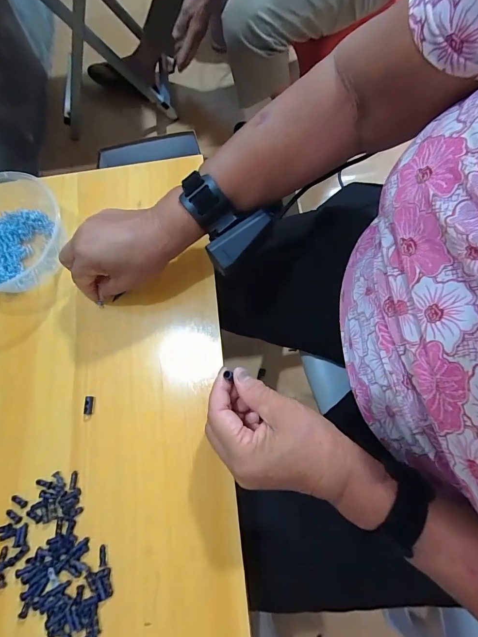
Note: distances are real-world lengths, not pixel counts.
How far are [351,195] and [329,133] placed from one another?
15.3 cm

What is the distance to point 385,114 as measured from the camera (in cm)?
26.3

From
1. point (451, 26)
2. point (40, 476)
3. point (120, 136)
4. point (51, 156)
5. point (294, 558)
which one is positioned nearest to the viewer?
point (451, 26)

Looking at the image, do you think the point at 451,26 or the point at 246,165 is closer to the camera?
the point at 451,26

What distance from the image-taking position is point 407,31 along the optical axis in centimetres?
21.2

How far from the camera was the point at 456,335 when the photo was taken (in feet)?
0.694

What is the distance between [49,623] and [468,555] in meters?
0.346

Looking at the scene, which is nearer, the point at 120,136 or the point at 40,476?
the point at 40,476

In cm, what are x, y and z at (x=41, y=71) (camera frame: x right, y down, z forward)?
(-63.8, -80.1, 104.7)

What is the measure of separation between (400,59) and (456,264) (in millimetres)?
144

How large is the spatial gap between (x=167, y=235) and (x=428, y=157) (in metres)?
0.219

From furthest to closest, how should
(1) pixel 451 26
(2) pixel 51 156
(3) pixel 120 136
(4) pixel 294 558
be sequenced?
(3) pixel 120 136
(2) pixel 51 156
(4) pixel 294 558
(1) pixel 451 26

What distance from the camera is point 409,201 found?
0.229 metres

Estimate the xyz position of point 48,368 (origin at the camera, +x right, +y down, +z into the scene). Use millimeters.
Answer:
(-207, 54, 362)

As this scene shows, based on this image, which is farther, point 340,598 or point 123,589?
point 340,598

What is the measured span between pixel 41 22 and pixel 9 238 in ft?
3.931

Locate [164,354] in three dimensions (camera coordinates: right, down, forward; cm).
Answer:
(-8.2, 3.9, 36.6)

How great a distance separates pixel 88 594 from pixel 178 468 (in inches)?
4.96

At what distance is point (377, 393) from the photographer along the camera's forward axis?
30.7 cm

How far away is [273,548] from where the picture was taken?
378 millimetres

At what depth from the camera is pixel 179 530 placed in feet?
1.071

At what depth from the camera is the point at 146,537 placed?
1.064 feet

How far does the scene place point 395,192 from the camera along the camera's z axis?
244 millimetres
